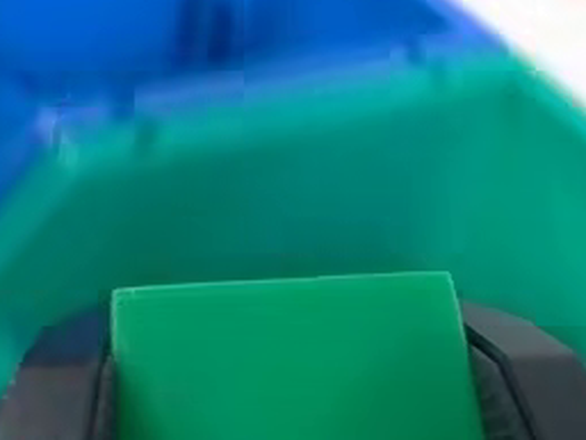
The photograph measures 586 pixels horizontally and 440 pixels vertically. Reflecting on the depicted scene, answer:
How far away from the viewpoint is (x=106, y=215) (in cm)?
17.1

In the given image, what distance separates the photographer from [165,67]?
311 millimetres

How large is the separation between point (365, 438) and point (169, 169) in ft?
0.351

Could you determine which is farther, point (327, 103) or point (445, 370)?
point (327, 103)

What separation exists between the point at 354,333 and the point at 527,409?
0.62 inches

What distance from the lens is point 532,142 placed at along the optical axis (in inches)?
9.08

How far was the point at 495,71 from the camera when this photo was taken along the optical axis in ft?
0.748

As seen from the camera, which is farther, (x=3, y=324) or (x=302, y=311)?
(x=3, y=324)

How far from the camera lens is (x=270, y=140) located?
18.7 centimetres

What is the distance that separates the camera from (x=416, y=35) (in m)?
0.257

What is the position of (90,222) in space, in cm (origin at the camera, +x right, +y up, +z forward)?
(-3.9, 0.0, 17.0)

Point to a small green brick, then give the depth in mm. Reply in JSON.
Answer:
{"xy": [286, 386], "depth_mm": 77}

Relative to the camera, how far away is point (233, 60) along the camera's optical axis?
1.036 ft

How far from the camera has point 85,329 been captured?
82mm

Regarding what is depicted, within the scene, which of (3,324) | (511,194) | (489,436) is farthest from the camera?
(511,194)

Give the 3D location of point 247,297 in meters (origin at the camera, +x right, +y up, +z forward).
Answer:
(-0.004, -0.007, 0.080)
